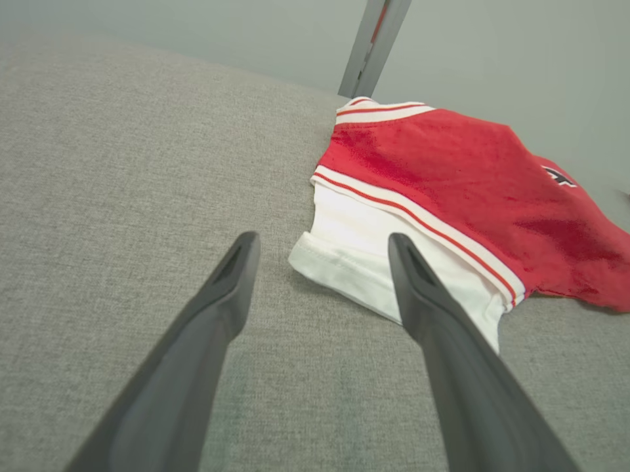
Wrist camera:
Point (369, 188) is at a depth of 0.23 metres.
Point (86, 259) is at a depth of 0.15 metres.
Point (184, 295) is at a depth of 0.15 metres.
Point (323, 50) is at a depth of 0.61 metres.
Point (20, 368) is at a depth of 0.12 metres.
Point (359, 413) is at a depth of 0.14 metres.
